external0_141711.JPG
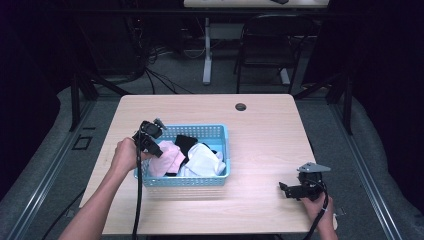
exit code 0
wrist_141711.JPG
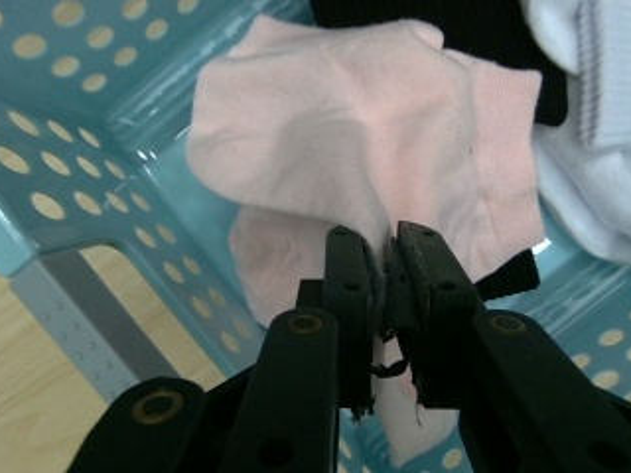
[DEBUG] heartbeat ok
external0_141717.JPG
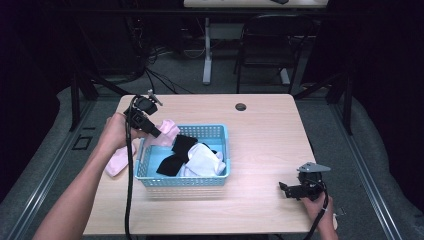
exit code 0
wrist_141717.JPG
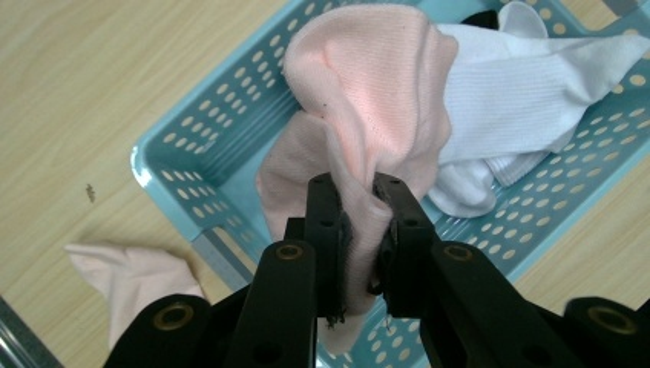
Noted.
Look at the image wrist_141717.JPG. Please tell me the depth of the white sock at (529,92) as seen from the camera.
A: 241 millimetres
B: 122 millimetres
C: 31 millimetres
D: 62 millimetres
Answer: A: 241 millimetres
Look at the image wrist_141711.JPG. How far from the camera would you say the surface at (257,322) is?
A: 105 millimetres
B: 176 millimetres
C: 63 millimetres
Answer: B: 176 millimetres
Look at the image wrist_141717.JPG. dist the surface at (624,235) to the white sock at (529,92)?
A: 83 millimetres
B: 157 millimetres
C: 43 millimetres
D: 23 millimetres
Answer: B: 157 millimetres
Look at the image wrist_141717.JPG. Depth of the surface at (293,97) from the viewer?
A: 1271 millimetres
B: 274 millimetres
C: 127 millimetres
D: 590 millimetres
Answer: B: 274 millimetres
